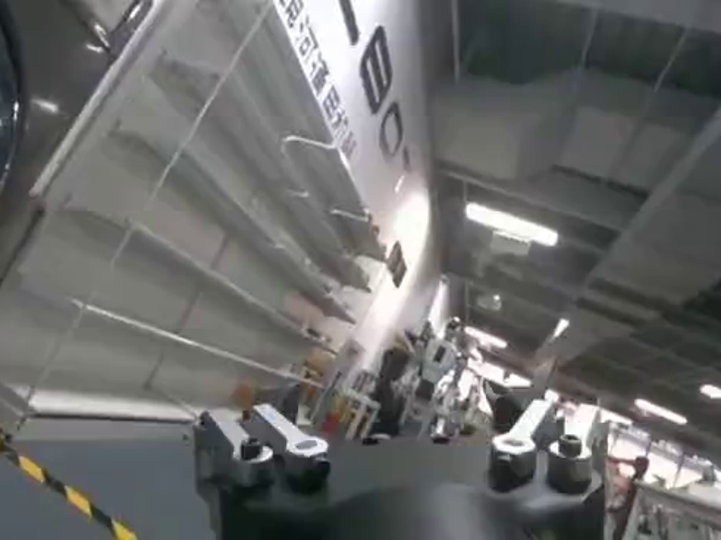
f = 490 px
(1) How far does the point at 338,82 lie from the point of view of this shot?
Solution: 3.14 m
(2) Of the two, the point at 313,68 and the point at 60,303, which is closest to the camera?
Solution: the point at 60,303
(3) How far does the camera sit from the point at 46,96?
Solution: 0.74 m
